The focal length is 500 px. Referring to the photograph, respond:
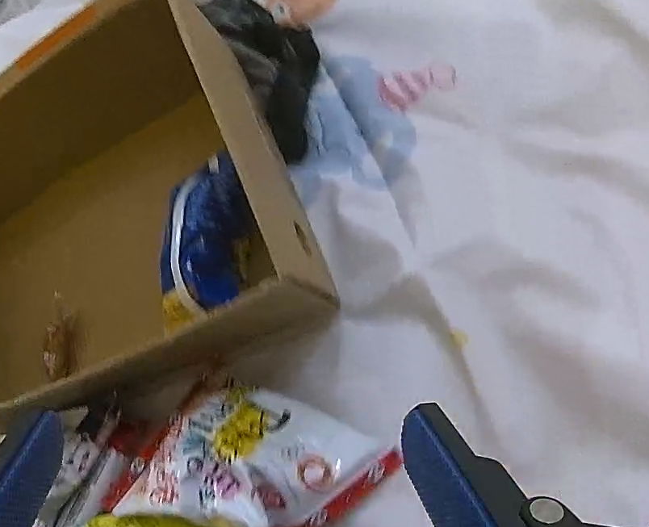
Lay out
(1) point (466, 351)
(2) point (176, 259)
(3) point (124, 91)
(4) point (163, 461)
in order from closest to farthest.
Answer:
(4) point (163, 461)
(1) point (466, 351)
(2) point (176, 259)
(3) point (124, 91)

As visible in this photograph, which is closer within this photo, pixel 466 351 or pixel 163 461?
pixel 163 461

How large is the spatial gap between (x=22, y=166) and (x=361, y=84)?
0.246 meters

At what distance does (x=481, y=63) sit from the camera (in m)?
0.279

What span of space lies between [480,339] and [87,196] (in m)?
0.280

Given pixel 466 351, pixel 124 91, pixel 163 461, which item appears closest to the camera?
pixel 163 461

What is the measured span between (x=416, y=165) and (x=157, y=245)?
16.8 cm

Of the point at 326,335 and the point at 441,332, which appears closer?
the point at 441,332

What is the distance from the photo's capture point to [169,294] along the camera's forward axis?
0.844 ft

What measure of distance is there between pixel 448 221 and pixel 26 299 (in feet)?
0.991

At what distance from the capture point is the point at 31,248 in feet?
1.104

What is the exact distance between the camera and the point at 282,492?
7.15 inches

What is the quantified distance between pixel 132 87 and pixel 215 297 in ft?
0.497

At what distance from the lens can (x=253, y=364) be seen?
10.24 inches

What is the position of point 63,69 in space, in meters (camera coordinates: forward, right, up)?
(0.247, -0.148, 0.117)

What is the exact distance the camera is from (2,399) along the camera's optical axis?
12.32 inches

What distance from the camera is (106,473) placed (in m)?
0.227

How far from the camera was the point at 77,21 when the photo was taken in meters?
0.373

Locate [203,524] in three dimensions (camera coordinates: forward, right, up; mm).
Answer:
(182, -47, -109)

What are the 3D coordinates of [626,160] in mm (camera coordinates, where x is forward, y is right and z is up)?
(214, 155, 51)

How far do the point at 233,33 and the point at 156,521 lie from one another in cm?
31.9

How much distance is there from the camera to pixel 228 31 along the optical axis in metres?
0.334

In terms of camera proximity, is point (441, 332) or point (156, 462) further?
point (441, 332)
